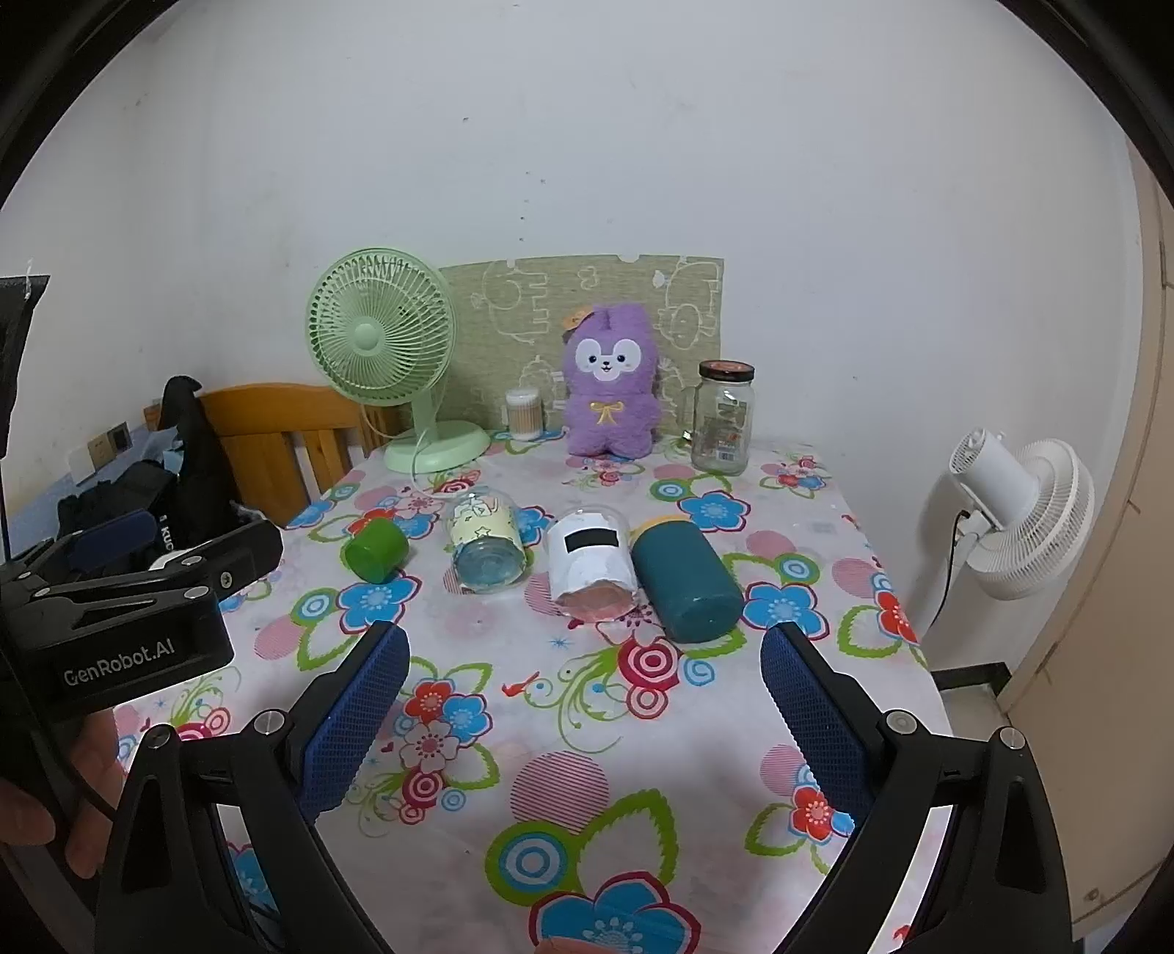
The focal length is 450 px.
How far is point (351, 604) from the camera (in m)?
0.38
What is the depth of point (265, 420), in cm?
79.7
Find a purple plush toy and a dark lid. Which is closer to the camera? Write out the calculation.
Purple plush toy: pixel (609, 359), depth ≈ 60.3 cm
Dark lid: pixel (739, 372), depth ≈ 51.8 cm
Depths: 51.8 < 60.3
Answer: dark lid
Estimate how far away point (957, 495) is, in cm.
66.5
